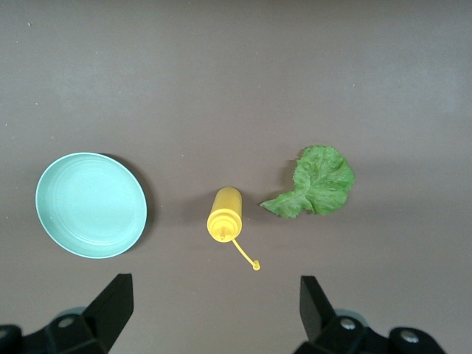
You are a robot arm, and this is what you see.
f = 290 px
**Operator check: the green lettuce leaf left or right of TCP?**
right

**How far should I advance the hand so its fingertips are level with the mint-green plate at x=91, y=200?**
about 14.2 inches

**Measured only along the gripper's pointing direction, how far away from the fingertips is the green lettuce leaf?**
about 13.4 inches

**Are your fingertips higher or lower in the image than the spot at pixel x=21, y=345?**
higher

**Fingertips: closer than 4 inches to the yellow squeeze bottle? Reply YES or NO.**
NO

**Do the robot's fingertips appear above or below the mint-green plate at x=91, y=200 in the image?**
below

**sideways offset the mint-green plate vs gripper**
left by 10.0 inches

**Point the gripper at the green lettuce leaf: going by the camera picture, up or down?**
up

